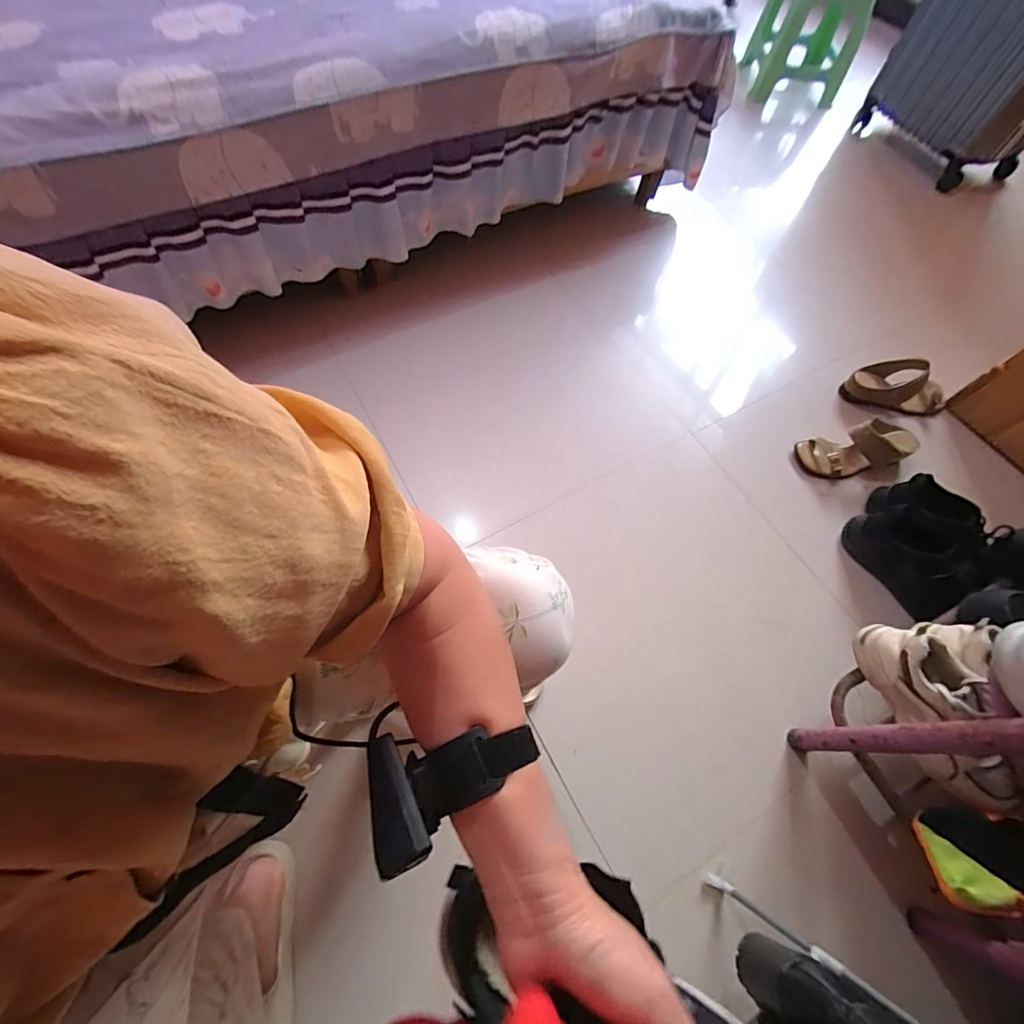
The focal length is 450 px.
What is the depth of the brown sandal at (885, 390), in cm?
100.0
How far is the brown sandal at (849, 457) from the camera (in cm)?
92.5
